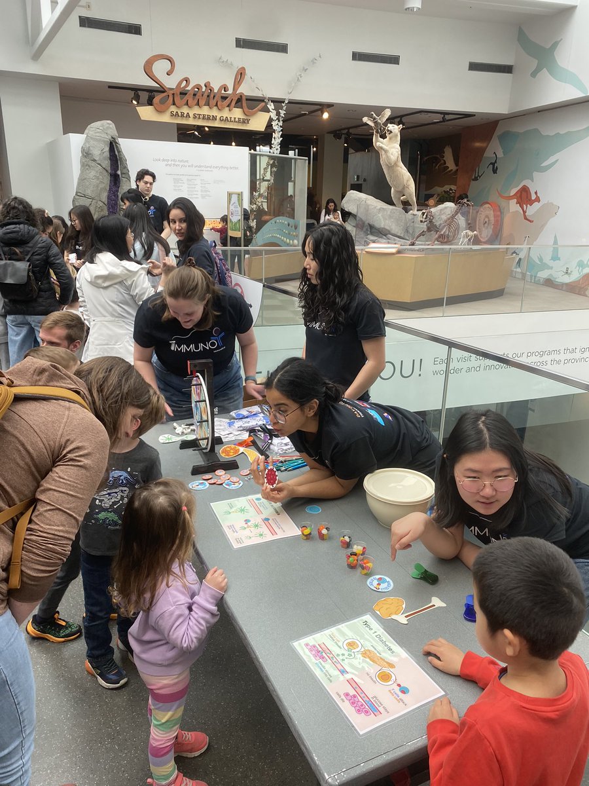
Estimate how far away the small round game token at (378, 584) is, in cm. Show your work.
Opposite edges: (366, 582), (393, 585)
Physical size: about 6.6 cm
Size in pixels = sqrt((393 - 366)^2 + (585 - 582)^2) = 27 px
Focal length: about 540 px
Depth = focal length * physical size / size in pixels = 540 * 6.6 / 27 = 132.0 cm
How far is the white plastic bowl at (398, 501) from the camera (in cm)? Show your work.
Opposite edges: (363, 487), (434, 487)
Physical size: about 21.0 cm
Size in pixels = 434 - 363 = 71 px
Depth = focal length * physical size / size in pixels = 540 * 21.0 / 71 = 159.7 cm
